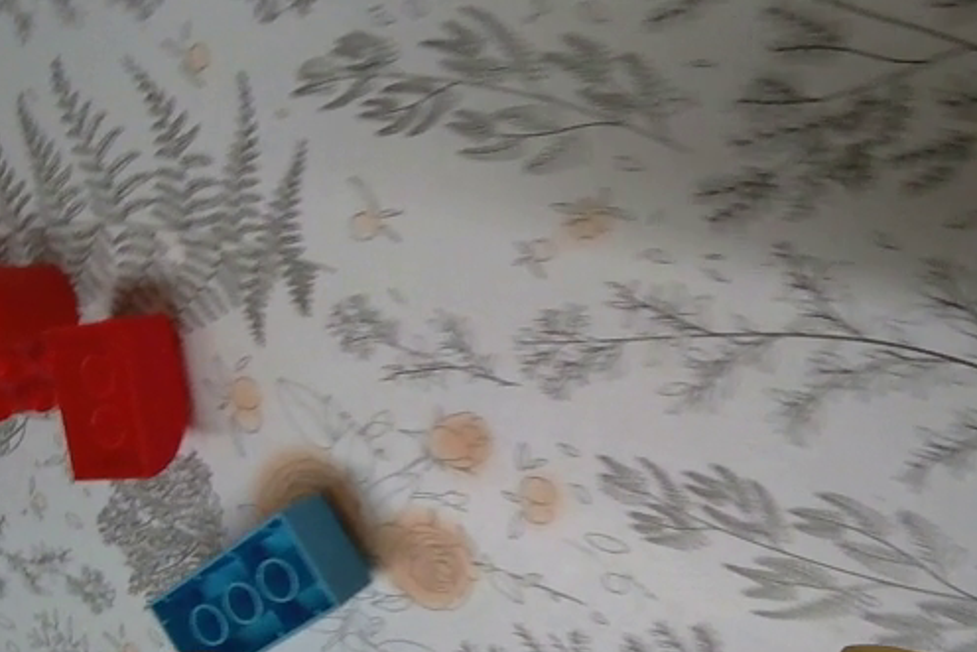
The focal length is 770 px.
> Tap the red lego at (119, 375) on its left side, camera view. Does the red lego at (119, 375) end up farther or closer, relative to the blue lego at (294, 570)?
Closer.
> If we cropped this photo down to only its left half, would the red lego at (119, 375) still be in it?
Yes.
